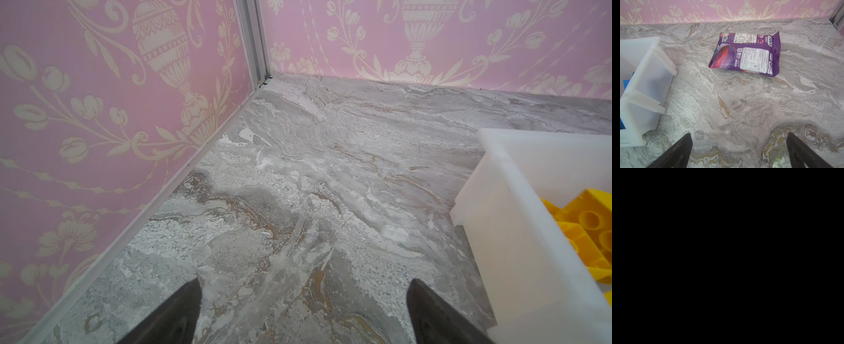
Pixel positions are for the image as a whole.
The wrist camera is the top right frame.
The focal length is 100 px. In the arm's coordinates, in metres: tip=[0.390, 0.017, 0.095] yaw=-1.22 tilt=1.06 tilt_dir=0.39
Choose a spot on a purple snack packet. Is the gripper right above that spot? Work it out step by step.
Purple snack packet: pixel (745, 54)
Spot straight below the gripper: (740, 144)
Gap right in the picture ≈ 0.018 m
Gap up in the picture ≈ 0.167 m
Picture right, in the arm's axes = (cos(yaw), sin(yaw)) = (cos(-1.22), sin(-1.22)) = (0.344, -0.939)
Picture up, in the arm's axes = (-sin(yaw), cos(yaw)) = (0.939, 0.344)
Move = gap right * picture right + gap up * picture up = 0.018 * (0.344, -0.939) + 0.167 * (0.939, 0.344) = (0.163, 0.041) m
Target = tip + move = (0.390, 0.017) + (0.163, 0.041) = (0.553, 0.058) m
Length of the move = sqrt(0.163^2 + 0.041^2) = 0.168 m
Lined up (within 0.02 m)? 0.168 >= 0.02, so no
